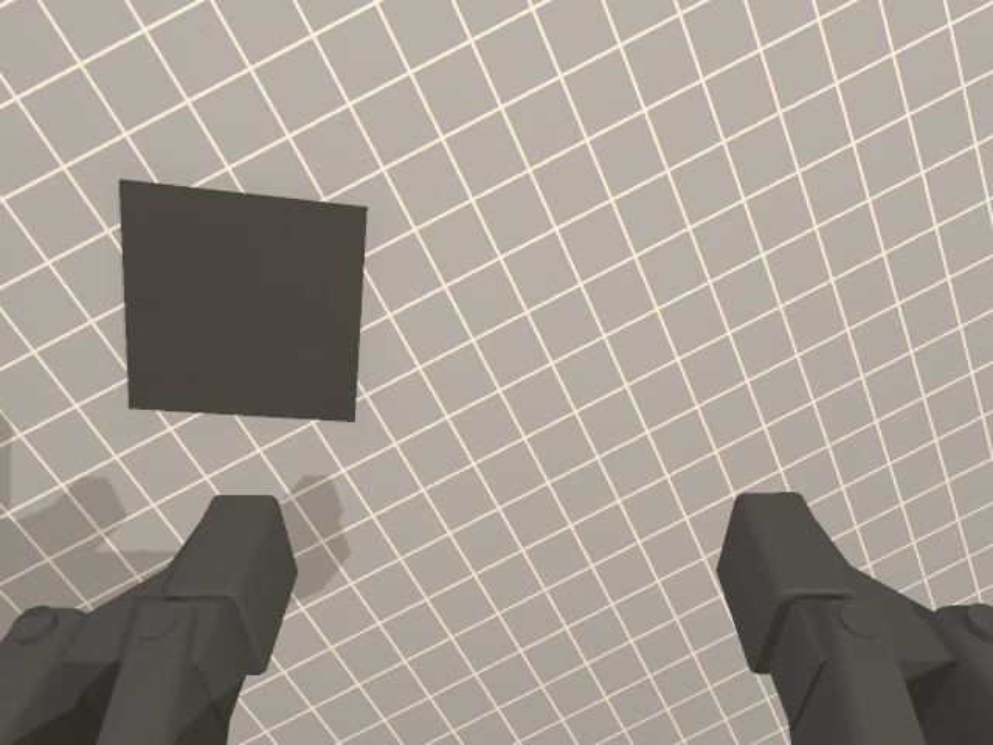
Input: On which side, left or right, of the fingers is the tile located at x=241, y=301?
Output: left
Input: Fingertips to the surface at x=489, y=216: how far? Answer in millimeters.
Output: approximately 169 mm
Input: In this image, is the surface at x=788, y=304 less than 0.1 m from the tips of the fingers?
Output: nope
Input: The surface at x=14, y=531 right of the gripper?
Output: nope
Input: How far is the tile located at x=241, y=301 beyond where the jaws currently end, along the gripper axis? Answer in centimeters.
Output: approximately 14 cm
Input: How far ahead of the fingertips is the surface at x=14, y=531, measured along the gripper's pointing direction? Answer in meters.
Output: approximately 0.11 m
